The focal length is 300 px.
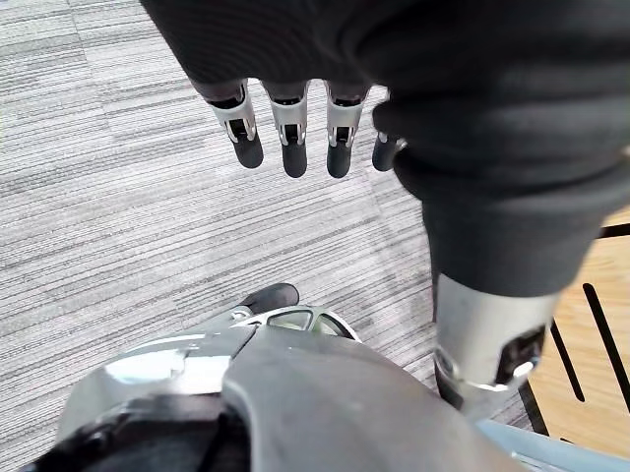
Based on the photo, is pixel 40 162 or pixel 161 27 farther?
pixel 40 162

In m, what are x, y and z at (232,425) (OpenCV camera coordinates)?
(-0.025, 0.049, 0.081)

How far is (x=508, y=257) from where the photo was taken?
0.06 metres

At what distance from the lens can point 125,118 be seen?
1.796ft

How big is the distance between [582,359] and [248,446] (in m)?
0.61

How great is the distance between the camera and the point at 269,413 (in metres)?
0.08

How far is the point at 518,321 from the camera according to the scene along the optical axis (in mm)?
70

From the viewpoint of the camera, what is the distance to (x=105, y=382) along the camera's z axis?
0.12 meters

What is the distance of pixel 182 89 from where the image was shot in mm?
579

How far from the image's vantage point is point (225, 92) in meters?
0.11

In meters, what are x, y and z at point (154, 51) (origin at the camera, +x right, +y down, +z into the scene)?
(-0.327, -0.373, 0.576)

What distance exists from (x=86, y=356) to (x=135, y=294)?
0.12 meters

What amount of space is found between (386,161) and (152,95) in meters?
0.58

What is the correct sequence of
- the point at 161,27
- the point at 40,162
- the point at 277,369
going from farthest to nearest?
the point at 40,162
the point at 277,369
the point at 161,27

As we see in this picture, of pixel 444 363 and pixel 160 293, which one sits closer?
pixel 444 363

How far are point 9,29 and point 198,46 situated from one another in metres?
0.77

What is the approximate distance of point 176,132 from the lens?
0.56 meters
